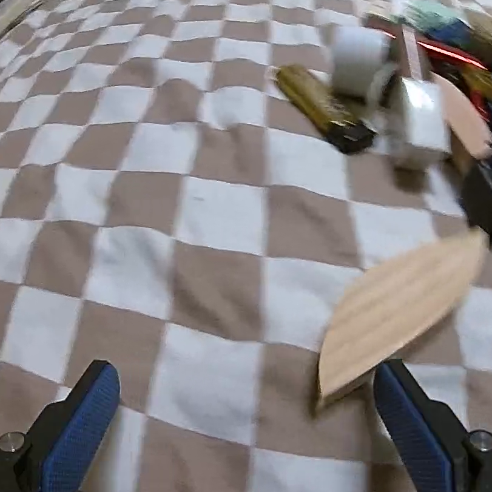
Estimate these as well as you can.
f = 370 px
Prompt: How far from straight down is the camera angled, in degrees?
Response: 32

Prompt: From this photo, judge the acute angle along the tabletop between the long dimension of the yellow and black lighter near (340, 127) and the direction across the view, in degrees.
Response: 64

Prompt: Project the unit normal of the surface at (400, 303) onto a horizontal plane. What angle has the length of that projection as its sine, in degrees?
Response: 9

